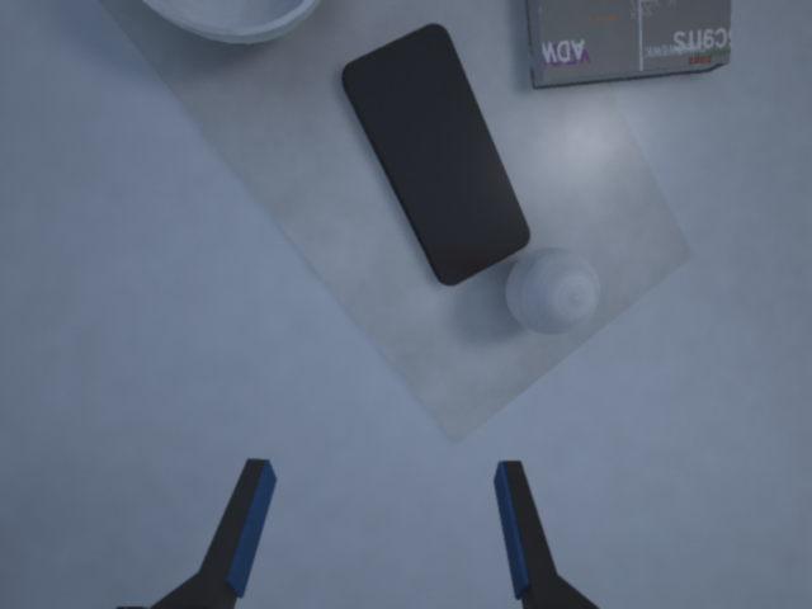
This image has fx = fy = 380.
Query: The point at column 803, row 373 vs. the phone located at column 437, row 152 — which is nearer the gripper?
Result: the phone located at column 437, row 152
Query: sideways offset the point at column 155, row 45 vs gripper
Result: left by 0.133 metres
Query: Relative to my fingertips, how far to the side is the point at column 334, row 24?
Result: left by 0.036 metres
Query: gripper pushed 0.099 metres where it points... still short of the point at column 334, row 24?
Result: yes
